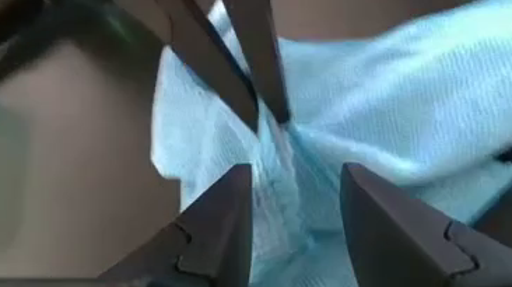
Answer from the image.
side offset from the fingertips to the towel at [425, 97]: 6.2 centimeters to the right
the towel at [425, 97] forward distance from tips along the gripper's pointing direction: 8.6 centimeters
